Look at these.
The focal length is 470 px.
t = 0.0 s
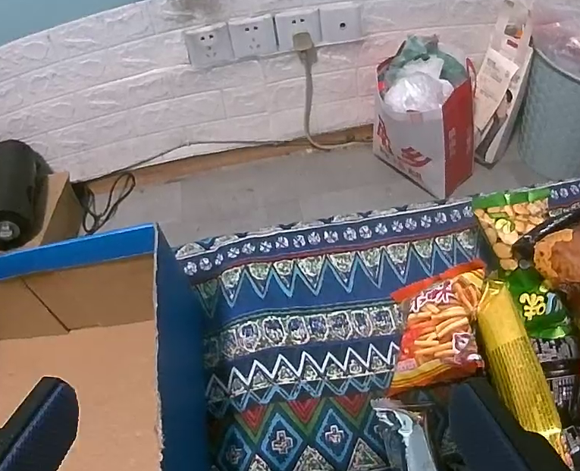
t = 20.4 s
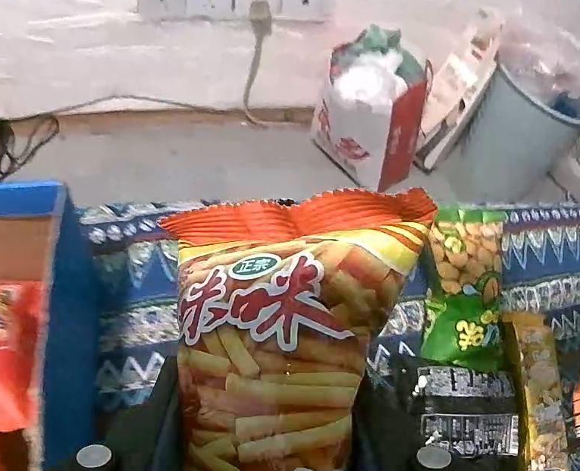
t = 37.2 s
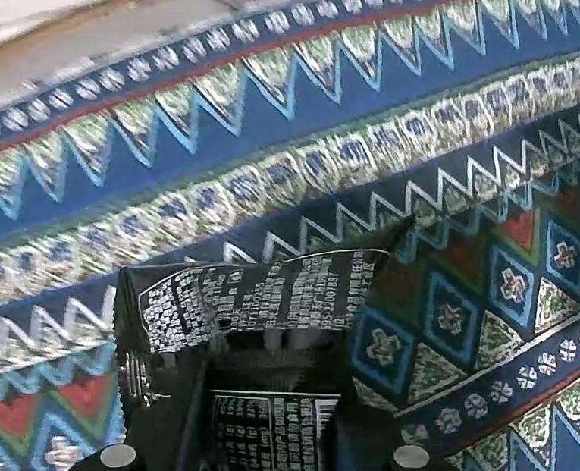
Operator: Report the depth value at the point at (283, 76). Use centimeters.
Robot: 21.2 cm.
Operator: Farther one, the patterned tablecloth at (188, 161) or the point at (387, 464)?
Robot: The patterned tablecloth at (188, 161).
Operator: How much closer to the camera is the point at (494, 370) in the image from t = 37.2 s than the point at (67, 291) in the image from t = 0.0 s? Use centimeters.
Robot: 15.8 cm.
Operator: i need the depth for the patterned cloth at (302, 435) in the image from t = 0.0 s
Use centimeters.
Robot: 29.2 cm.
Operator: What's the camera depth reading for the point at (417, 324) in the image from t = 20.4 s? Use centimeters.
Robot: 34.8 cm.
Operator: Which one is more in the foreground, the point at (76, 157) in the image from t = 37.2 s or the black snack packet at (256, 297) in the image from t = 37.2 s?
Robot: The black snack packet at (256, 297) in the image from t = 37.2 s.
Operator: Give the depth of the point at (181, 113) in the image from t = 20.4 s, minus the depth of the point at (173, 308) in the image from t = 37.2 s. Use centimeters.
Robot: 83.0 cm.
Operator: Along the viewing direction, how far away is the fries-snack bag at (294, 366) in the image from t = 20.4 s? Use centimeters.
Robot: 9.0 cm.
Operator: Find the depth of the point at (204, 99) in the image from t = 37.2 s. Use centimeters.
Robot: 20.8 cm.
